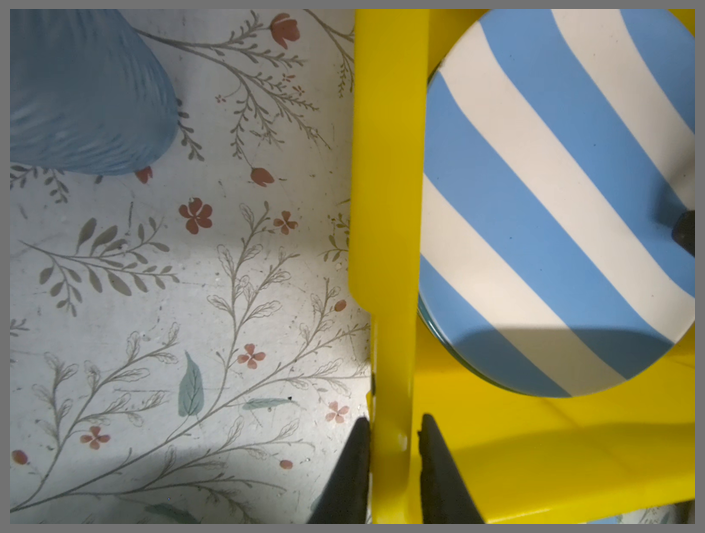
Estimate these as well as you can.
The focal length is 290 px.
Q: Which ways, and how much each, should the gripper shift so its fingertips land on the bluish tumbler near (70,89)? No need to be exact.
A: Left by 10 centimeters / up by 9 centimeters / forward by 4 centimeters
